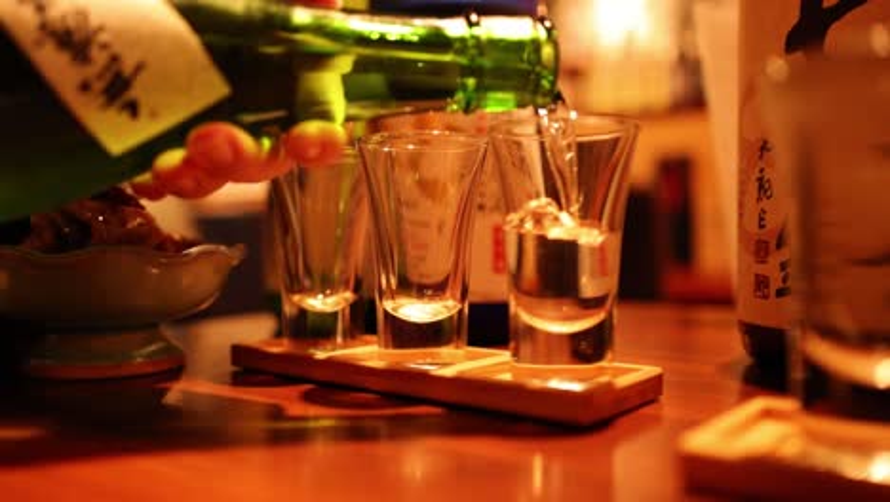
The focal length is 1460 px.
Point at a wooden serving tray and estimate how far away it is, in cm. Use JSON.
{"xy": [468, 381], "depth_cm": 54.6}
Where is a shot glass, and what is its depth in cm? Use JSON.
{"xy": [563, 232], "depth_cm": 55.0}
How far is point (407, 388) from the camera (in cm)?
56.8
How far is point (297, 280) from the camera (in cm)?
63.9
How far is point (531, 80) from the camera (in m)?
0.59
